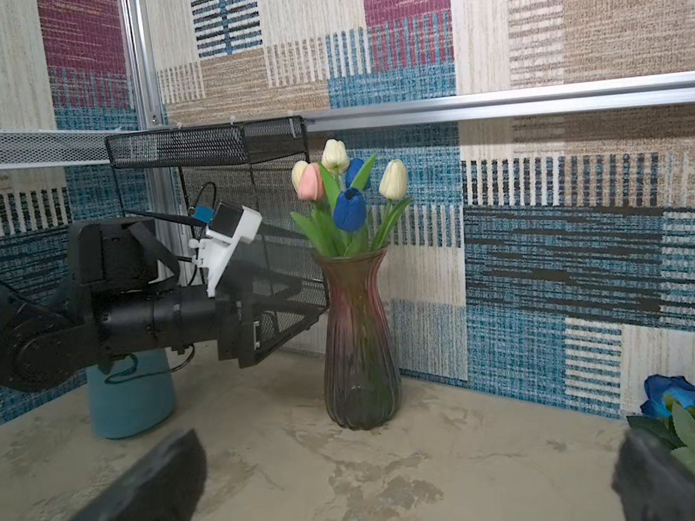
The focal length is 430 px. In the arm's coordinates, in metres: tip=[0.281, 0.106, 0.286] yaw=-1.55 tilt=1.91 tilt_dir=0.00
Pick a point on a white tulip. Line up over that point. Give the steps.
White tulip: at (391, 186)
Going straight down, the gripper lands: below the picture
Gap right in the picture ≈ -0.013 m
Gap up in the picture ≈ 0.419 m
Picture right, in the arm's axes = (cos(yaw), sin(yaw)) = (cos(-1.55), sin(-1.55)) = (0.021, -1.000)
Picture up, in the arm's axes = (-sin(yaw), cos(yaw)) = (1.000, 0.021)
Move = gap right × picture right + gap up × picture up = -0.013 × (0.021, -1.000) + 0.419 × (1.000, 0.021) = (0.419, 0.022) m
New position = tip + move = (0.281, 0.106) + (0.419, 0.022) = (0.700, 0.128) m
Distance to move = √(0.419² + 0.022²) = 0.420 m
Lined up already (within 0.02 m)? 0.420 ≥ 0.02, so no
